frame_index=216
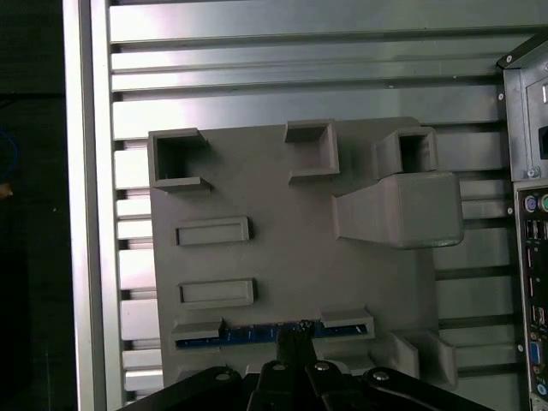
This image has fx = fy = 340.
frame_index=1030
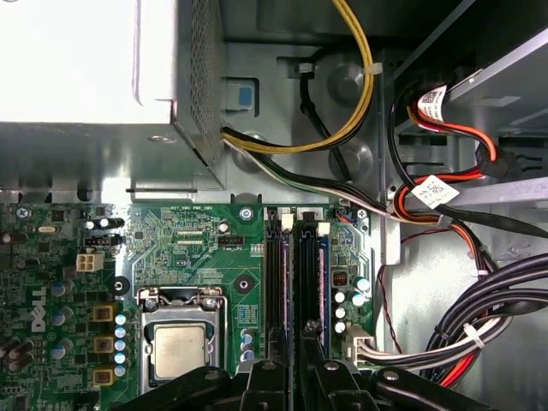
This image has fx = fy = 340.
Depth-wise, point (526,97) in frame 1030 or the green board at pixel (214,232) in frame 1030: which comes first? point (526,97) in frame 1030
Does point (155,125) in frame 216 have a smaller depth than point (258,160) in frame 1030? Nope.
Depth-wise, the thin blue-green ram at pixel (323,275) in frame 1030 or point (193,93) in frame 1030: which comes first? point (193,93) in frame 1030
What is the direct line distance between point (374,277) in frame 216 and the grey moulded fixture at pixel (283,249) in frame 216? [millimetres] 75
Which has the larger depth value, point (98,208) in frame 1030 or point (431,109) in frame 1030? point (98,208) in frame 1030
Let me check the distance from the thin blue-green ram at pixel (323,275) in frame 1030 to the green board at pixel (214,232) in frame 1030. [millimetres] 70
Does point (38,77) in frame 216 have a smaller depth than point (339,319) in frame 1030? Nope.
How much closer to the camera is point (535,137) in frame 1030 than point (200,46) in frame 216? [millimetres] 48
